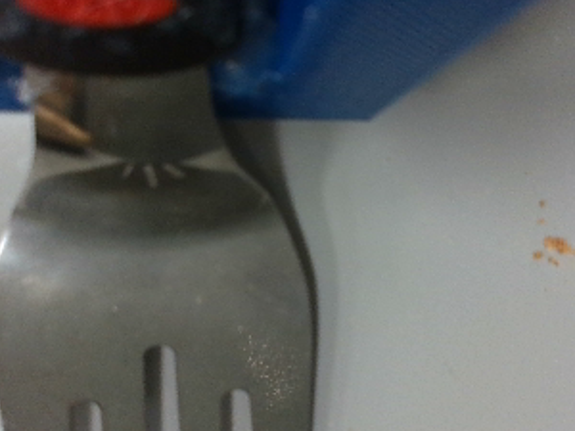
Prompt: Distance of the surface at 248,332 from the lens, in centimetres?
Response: 8.3 centimetres

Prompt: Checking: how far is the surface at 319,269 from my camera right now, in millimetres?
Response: 85 millimetres

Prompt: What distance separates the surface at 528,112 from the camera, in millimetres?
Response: 81 millimetres

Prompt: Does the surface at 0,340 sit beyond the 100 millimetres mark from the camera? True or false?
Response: False

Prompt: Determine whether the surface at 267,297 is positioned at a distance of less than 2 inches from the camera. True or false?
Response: False

